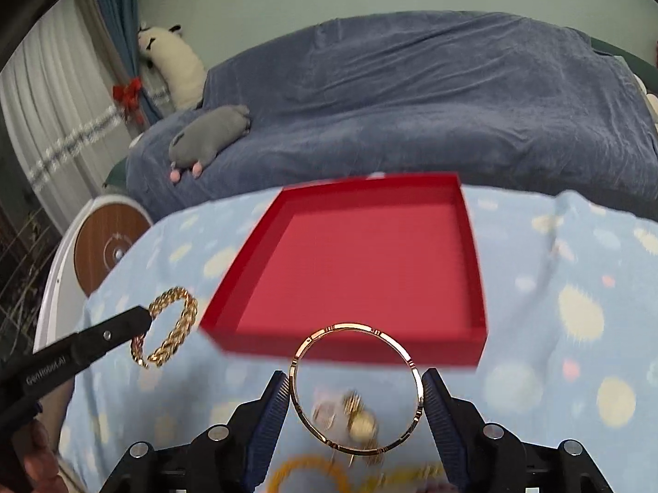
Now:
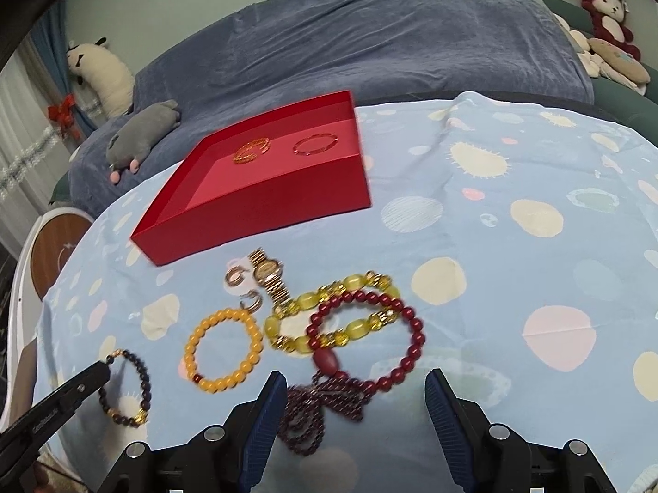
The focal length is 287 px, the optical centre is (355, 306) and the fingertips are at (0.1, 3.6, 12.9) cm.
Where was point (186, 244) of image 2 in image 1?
[265, 346]
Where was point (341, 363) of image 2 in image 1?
out of view
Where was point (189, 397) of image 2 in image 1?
out of view
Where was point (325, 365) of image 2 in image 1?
out of view
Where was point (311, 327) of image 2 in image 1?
out of view
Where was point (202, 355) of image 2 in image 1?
out of view
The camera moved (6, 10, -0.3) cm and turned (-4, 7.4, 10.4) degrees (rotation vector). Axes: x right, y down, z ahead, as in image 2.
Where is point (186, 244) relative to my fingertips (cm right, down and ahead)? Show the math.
Match in image 1: (265, 346)
Lens distortion: too large to triangulate
Depth: about 23.7 cm
Right of the camera: about -16.3 cm
Down from the camera: about -5.9 cm
From the fingertips = (right, down, depth) - fingertips = (-16.3, -5.9, 23.7) - (0.1, 3.6, 12.9) = (-16.4, -9.5, 10.8) cm
Between the fingers? no
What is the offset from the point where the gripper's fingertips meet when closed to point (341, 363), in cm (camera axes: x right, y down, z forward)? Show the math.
Match in image 1: out of view, so can't triangulate
Depth: about 15.7 cm
Right of the camera = (x - centre x) * depth / focal length = (341 - 355) * 15.7 / 287 = -0.8 cm
Down from the camera = (y - centre y) * depth / focal length = (363 - 306) * 15.7 / 287 = 3.1 cm
From the fingertips = (right, down, depth) - fingertips = (-0.8, 3.1, 15.7) - (0.1, 3.6, 12.9) = (-0.9, -0.5, 2.8) cm
Between the fingers? no
